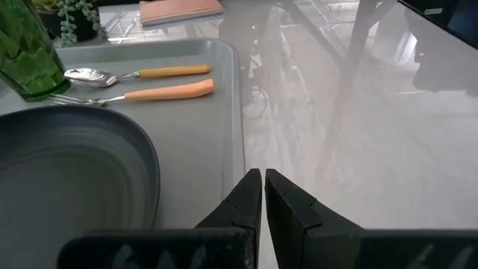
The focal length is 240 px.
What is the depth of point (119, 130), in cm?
22.7
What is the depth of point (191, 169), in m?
0.224
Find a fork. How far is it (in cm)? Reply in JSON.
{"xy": [190, 90], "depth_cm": 28.9}
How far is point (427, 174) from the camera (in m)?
0.203
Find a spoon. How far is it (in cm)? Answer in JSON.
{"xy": [87, 77], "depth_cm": 31.8}
